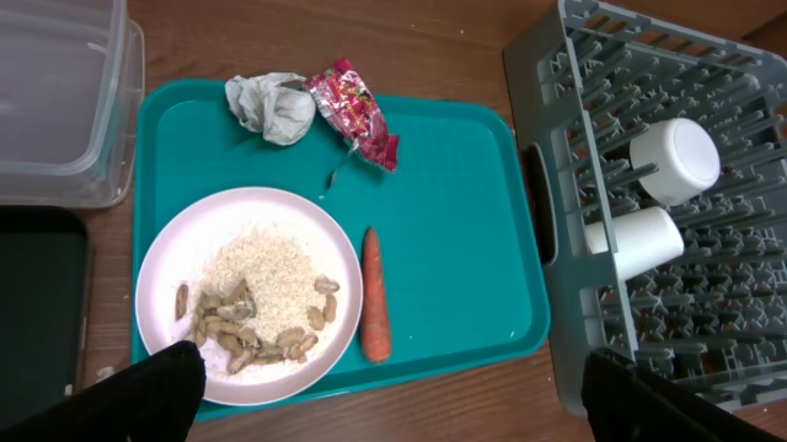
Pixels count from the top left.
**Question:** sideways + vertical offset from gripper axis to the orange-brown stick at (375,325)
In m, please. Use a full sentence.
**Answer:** The in-plane displacement from the gripper axis to the orange-brown stick at (375,325) amounts to 0.018 m left and 0.179 m down.

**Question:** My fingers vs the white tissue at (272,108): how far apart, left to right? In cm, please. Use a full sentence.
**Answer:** To line the gripper up with the white tissue at (272,108), it needs to move 11.0 cm left.

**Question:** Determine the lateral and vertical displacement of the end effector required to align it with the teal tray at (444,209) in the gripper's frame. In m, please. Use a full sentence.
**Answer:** The in-plane displacement from the gripper axis to the teal tray at (444,209) amounts to 0.057 m right and 0.117 m down.

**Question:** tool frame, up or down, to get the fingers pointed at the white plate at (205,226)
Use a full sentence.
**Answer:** In gripper coordinates, the vertical direction toward the white plate at (205,226) is down.

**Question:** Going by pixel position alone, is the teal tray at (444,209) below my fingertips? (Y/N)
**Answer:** N.

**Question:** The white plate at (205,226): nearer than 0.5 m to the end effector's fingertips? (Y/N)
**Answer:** Y.

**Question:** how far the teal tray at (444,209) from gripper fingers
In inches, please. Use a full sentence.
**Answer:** The separation between the fingertips and the teal tray at (444,209) measures 14.7 in.

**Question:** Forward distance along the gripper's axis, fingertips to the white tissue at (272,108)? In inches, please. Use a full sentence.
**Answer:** The forward distance from the fingertips along the approach axis to the white tissue at (272,108) is 11.6 in.

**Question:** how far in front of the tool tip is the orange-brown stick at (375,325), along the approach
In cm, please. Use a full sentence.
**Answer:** The along-axis distance from the fingertips to the orange-brown stick at (375,325) works out to 22.1 cm.

